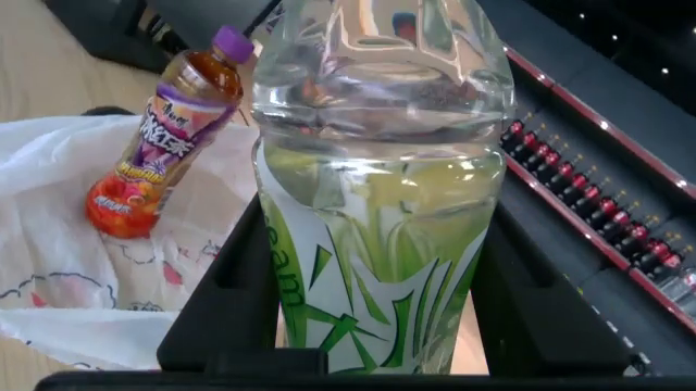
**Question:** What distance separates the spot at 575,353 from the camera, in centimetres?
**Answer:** 6.6 cm

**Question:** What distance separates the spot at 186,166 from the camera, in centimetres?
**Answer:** 35.2 cm

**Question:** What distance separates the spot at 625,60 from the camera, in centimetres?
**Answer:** 243.9 cm

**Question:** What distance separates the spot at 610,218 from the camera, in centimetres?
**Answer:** 184.6 cm

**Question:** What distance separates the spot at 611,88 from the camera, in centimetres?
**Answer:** 237.1 cm

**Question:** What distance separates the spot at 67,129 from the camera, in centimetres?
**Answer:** 33.8 cm

